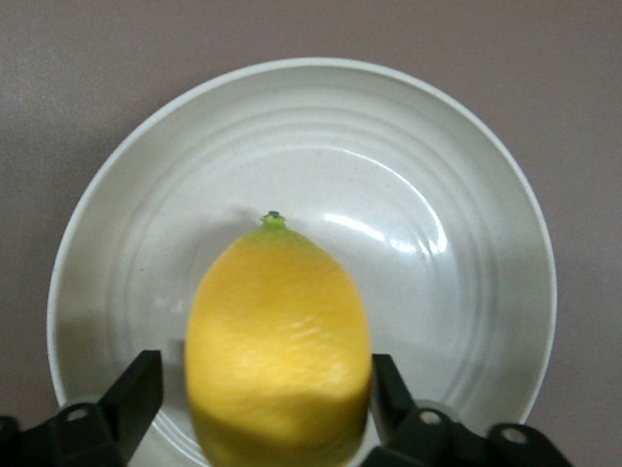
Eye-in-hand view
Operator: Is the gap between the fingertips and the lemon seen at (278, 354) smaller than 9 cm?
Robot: Yes
